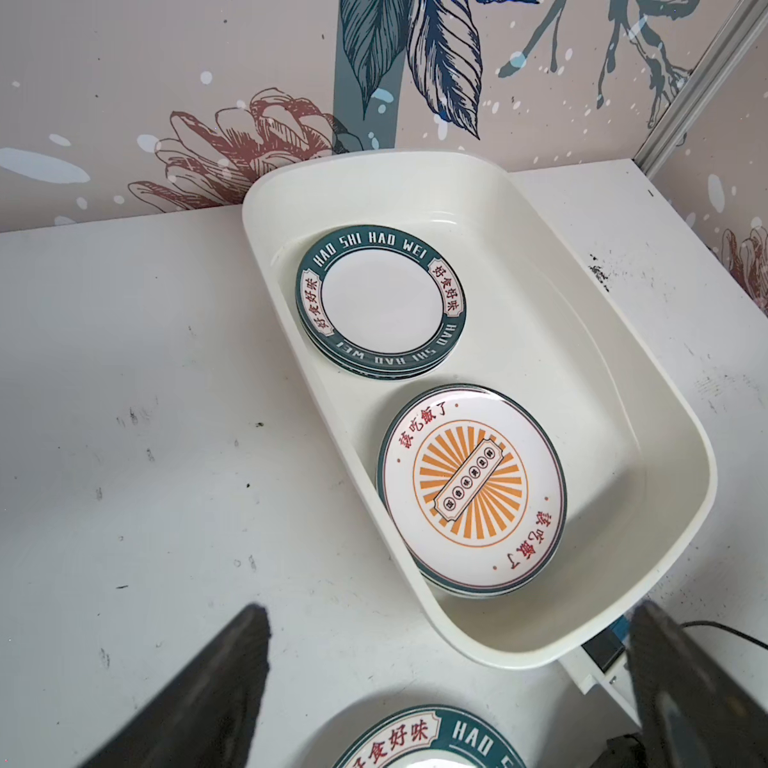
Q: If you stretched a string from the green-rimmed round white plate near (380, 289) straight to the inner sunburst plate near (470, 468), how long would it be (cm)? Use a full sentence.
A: The distance of the green-rimmed round white plate near (380, 289) from the inner sunburst plate near (470, 468) is about 20.6 centimetres.
